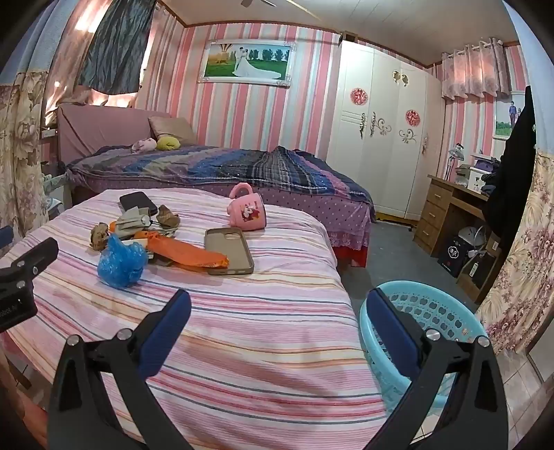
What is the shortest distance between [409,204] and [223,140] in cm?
266.9

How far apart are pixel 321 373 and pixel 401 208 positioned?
2744 mm

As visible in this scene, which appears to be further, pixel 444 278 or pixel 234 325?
pixel 444 278

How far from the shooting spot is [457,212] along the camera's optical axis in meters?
1.458

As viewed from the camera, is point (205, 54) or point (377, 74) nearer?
point (377, 74)

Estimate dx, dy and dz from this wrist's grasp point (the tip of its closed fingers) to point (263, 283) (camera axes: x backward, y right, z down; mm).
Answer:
(-171, -22, 44)

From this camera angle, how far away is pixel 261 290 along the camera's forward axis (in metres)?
0.285

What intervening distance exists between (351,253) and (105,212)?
1085mm

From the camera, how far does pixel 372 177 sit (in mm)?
2300

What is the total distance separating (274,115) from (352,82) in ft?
3.814

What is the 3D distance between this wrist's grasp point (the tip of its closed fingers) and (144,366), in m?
0.091

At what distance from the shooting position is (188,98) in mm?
2514

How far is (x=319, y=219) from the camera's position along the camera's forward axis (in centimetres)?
103.3

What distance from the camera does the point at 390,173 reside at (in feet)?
7.419

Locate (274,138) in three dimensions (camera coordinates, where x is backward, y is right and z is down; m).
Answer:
(-2.750, -0.048, -1.219)

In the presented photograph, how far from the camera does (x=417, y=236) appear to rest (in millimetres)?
1928

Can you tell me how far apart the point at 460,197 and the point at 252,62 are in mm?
2989

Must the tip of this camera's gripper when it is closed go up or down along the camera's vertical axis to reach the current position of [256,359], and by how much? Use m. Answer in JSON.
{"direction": "down", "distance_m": 0.094}

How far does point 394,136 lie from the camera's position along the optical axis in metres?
2.099

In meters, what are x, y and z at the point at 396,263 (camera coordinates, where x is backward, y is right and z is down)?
(-1.461, 0.926, 0.285)

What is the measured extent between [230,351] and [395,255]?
1.750 metres

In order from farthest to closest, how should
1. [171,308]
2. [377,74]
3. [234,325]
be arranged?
[377,74]
[234,325]
[171,308]

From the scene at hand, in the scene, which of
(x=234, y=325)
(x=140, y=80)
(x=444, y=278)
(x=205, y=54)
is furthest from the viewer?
(x=205, y=54)

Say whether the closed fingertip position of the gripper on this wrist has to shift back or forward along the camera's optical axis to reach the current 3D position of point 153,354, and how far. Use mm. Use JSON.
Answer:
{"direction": "back", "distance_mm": 68}

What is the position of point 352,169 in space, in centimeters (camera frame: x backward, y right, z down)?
(-227.5, 85.7, -65.7)

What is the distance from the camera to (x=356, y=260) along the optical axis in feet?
3.572
